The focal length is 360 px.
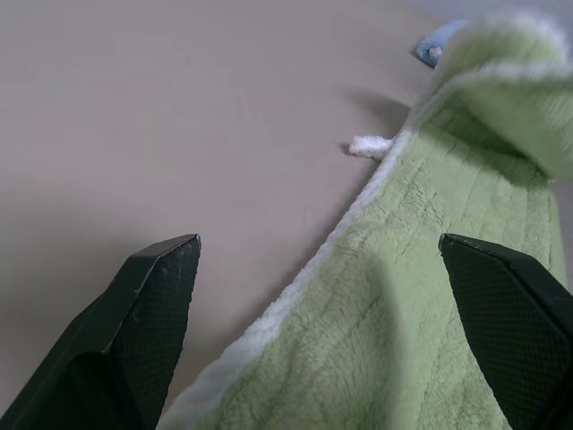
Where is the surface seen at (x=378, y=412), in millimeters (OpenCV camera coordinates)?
(26, 56, 100)

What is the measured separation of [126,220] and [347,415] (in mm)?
101

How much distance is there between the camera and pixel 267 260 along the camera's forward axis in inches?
5.35

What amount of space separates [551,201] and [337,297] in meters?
0.18

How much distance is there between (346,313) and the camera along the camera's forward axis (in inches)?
4.58

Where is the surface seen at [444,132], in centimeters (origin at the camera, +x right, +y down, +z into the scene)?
(9.5, -5.1, 21.0)

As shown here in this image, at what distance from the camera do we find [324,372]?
3.89 inches

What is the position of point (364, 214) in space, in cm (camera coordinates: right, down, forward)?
(3.4, -0.1, 15.5)

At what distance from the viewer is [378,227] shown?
0.15 m

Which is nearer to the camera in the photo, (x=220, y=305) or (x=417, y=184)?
(x=220, y=305)

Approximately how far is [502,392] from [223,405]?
6.3cm

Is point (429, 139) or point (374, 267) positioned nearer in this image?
point (374, 267)

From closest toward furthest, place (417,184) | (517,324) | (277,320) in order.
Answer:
(517,324) → (277,320) → (417,184)

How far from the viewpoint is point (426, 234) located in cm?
15.4

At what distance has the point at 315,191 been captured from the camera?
176 mm

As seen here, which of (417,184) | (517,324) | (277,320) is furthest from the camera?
(417,184)

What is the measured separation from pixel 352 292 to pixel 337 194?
0.215 feet

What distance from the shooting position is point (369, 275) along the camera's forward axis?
0.13 meters

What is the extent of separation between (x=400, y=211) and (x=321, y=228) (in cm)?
3.8

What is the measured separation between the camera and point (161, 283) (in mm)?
75

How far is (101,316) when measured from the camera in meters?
0.06

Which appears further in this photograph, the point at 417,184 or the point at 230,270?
the point at 417,184

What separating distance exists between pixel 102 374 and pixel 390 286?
10.0 centimetres
